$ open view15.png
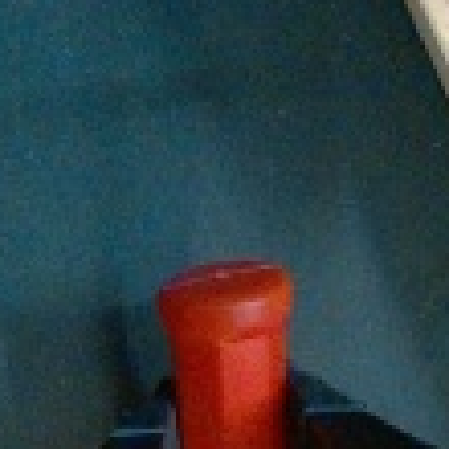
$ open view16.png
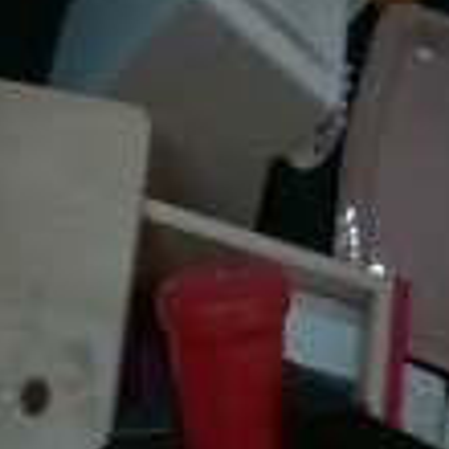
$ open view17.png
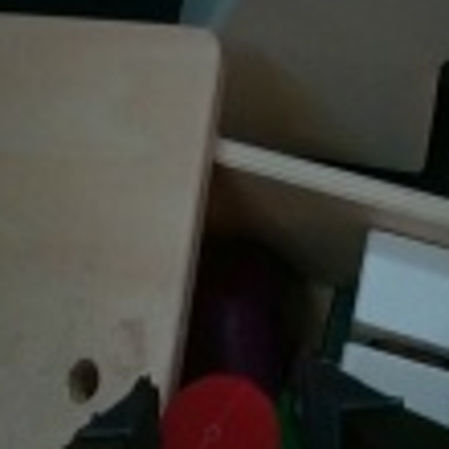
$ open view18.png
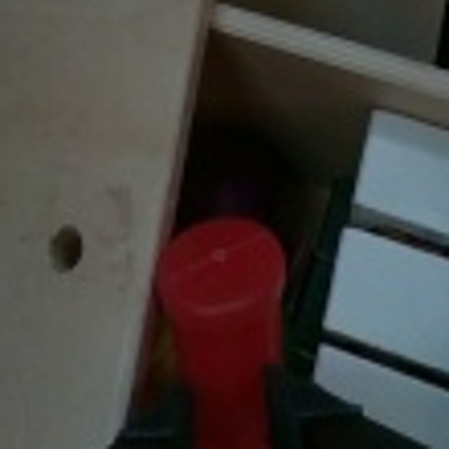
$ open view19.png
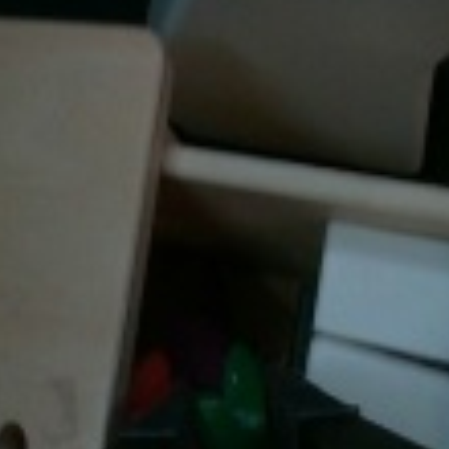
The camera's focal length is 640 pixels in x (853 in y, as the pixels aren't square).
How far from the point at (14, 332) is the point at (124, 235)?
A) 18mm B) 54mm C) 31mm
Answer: C
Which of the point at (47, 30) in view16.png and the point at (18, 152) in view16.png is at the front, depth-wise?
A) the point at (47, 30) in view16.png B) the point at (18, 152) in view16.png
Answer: B
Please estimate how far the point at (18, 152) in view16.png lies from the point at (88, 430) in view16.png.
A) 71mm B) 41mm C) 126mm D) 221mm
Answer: A
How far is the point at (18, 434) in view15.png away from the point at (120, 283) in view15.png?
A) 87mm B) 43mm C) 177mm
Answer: B
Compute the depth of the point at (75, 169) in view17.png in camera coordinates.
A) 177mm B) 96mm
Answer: A
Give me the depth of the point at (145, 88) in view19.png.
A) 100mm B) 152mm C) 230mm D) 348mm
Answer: B
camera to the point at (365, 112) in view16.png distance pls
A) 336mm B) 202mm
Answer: A
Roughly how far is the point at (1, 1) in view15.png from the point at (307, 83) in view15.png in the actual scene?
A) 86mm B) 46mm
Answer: A
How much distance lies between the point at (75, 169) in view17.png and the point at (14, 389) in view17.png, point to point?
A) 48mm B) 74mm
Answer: A
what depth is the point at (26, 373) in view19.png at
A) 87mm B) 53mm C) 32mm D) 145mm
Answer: D
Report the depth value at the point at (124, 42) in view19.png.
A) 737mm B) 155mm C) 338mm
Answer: B
